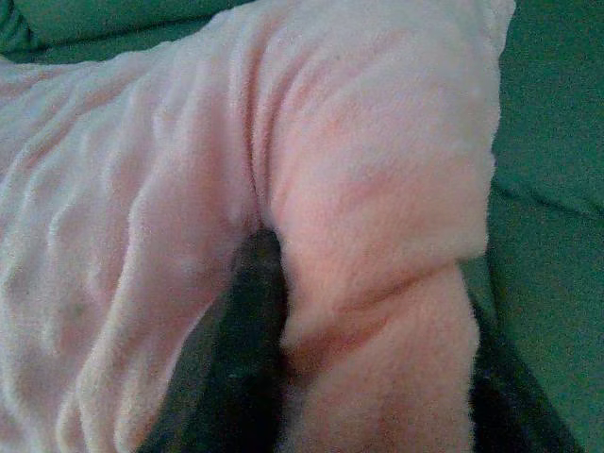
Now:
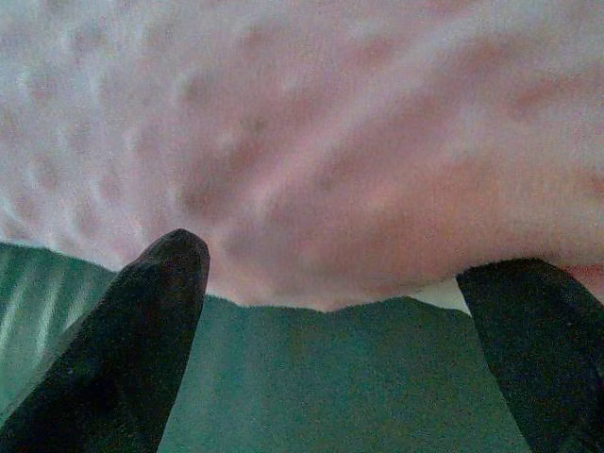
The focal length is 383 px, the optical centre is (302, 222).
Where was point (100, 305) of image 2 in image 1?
on the gripper
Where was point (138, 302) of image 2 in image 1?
on the gripper
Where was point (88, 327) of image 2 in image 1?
on the gripper
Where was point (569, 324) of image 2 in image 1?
on the gripper
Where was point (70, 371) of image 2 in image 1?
on the gripper
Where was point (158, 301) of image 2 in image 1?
on the gripper
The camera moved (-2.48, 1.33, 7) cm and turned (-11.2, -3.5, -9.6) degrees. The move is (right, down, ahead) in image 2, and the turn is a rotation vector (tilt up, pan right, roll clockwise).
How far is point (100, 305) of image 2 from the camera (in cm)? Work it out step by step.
Match in image 1: it moves with the camera, so can't triangulate
Depth: about 6.7 cm
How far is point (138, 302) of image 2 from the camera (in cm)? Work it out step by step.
Match in image 1: it moves with the camera, so can't triangulate
Depth: about 6.5 cm
